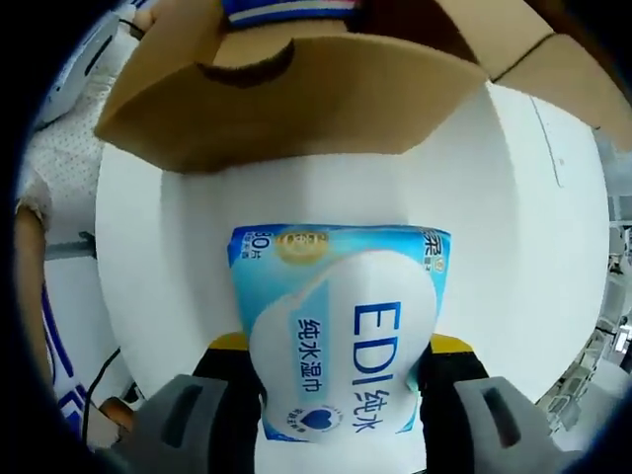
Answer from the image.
For pixel (235, 336) versus pixel (249, 218), the deeper object is pixel (249, 218).
For pixel (366, 376) versus pixel (209, 219), the deeper object is pixel (209, 219).
For pixel (282, 269) versus pixel (478, 136), the deeper object is pixel (478, 136).
Pixel (413, 371) lies at roughly 7 centimeters from the camera.
The direct distance between pixel (282, 269) and pixel (209, 219) works out to 10 centimeters.
